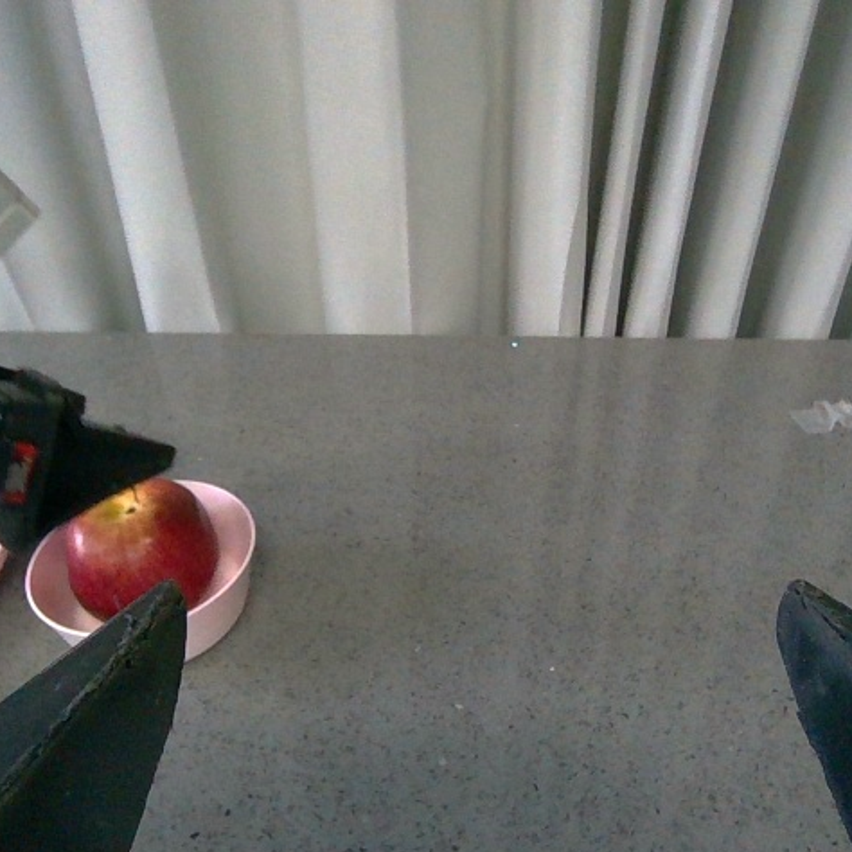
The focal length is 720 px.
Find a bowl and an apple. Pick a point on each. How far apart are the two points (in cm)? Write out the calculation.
Bowl: at (53, 601), depth ≈ 35.9 cm
Apple: at (148, 534), depth ≈ 35.3 cm
Gap across the image ≈ 6.2 cm
Depth gap = 35.9 − 35.3 = 0.6 cm
Total distance = √(gap across the image² + depth gap²) = √(6.2² + 0.6²) = 6.2 cm
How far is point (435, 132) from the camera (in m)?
0.601
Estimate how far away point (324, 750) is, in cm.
33.0
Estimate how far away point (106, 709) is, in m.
0.078
